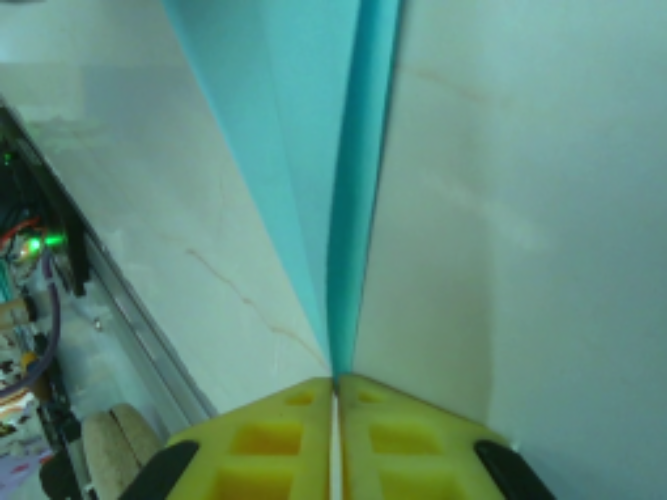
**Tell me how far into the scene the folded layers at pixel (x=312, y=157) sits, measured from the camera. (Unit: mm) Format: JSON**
{"answer_mm": 81}

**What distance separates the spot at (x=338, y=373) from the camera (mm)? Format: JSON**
{"answer_mm": 92}

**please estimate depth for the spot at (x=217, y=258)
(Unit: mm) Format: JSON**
{"answer_mm": 126}

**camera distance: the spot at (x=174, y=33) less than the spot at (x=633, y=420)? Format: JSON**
{"answer": false}

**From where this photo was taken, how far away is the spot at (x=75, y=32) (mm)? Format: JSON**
{"answer_mm": 165}

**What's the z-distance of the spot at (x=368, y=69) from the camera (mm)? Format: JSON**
{"answer_mm": 65}

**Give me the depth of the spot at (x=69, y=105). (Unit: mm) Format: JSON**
{"answer_mm": 204}

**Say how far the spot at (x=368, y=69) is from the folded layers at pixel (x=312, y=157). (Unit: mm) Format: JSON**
{"answer_mm": 22}

